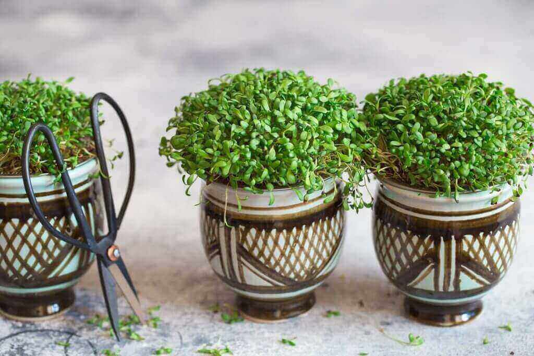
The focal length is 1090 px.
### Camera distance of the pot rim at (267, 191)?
716 millimeters

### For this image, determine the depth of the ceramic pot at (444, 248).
726 millimeters

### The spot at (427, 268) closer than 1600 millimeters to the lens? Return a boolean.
True

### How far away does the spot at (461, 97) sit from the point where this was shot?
705 millimeters

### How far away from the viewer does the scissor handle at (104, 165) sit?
743 millimeters

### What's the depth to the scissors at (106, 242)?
752 millimeters

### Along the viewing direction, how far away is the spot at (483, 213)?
720 millimeters

